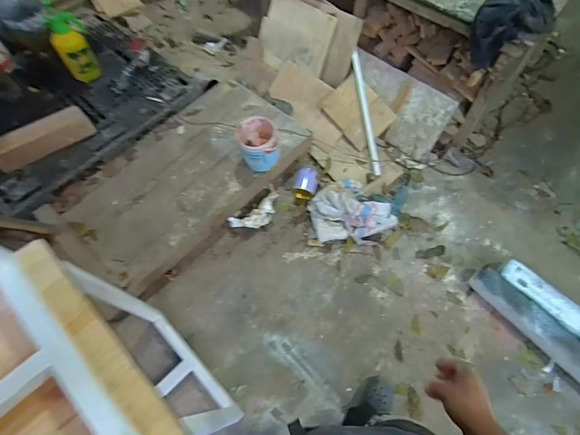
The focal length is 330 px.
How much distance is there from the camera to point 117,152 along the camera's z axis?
181.4cm

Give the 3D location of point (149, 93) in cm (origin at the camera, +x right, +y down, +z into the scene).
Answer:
(-77.9, -69.6, 194.8)

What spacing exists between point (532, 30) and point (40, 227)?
2.234m

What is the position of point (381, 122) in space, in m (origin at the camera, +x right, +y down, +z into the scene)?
(0.486, -0.498, 1.684)

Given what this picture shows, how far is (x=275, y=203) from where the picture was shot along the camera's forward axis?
1.764 metres

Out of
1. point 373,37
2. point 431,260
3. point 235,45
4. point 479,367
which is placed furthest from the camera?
point 235,45

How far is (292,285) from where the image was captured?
5.226 ft

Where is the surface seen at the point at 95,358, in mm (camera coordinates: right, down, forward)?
(-392, 288, 719)

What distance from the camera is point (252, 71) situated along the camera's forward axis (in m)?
2.034

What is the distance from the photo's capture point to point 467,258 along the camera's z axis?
154.1cm

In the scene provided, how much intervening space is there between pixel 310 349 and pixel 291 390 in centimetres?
17.0

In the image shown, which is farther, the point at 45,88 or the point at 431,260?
the point at 45,88

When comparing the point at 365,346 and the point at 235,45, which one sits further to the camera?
the point at 235,45

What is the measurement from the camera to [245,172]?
5.348 ft

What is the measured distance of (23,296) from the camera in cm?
73.6

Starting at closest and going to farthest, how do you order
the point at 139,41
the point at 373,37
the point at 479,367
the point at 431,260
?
the point at 479,367 → the point at 431,260 → the point at 373,37 → the point at 139,41

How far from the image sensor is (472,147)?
1964 mm

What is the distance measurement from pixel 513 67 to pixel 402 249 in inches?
42.71

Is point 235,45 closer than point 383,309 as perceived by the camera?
No

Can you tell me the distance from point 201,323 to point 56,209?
911mm

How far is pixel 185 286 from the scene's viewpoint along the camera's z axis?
61.64 inches

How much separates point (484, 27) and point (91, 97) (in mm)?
1990

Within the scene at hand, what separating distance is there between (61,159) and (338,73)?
151.6cm
